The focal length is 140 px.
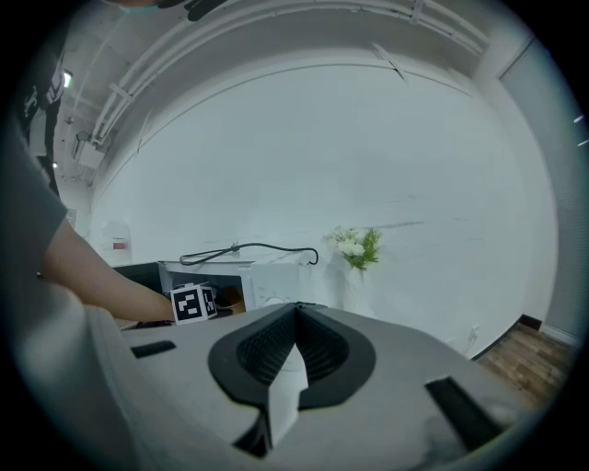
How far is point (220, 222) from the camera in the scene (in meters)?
0.672

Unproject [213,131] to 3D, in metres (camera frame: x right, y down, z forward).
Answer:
(-0.528, -0.676, 0.717)

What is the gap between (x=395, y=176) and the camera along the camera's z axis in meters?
0.521

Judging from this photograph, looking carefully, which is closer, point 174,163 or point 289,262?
point 289,262

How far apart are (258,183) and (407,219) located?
0.704m

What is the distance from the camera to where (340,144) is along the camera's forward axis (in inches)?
22.49

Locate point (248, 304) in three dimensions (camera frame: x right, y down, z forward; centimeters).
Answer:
(-9.8, 15.5, 27.4)

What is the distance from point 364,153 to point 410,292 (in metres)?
0.671

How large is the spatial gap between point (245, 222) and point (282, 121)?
0.574 meters

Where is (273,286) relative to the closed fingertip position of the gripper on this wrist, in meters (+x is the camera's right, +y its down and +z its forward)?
(-0.030, 0.043, 0.135)

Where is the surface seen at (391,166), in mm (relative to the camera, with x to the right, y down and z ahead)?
(446, -311, 525)

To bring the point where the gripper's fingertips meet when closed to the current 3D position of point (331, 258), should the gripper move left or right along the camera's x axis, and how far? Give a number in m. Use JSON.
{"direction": "right", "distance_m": 0.164}

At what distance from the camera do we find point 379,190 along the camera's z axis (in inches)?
21.06

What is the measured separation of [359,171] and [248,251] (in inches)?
24.05

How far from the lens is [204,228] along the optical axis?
0.690 meters

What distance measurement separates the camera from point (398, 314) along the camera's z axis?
0.492 m

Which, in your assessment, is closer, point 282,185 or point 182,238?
point 282,185

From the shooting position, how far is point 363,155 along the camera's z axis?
1.804 feet

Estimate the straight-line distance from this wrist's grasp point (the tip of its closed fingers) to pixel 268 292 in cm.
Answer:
15.3

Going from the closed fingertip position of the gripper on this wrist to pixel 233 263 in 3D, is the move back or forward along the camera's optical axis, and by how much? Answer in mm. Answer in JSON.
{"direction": "forward", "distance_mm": 185}

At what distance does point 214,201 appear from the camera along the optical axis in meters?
0.685

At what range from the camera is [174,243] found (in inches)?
29.19

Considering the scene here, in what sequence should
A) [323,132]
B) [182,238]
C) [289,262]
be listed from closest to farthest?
1. [289,262]
2. [323,132]
3. [182,238]

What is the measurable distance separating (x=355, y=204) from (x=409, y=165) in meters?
0.355

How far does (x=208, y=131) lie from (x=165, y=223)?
704 mm

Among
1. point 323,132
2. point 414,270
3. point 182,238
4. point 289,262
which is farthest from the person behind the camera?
point 182,238
